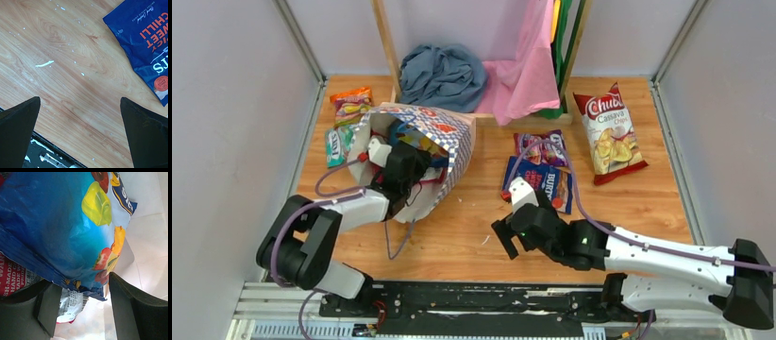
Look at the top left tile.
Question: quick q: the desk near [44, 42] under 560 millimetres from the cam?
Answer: Yes.

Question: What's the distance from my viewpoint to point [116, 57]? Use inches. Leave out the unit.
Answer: 10.1

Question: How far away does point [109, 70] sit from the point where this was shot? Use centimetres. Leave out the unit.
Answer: 25.8

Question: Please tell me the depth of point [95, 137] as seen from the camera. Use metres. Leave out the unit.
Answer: 0.259

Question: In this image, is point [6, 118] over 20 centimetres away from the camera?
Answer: No.

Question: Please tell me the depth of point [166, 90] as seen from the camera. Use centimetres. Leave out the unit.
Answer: 25.2

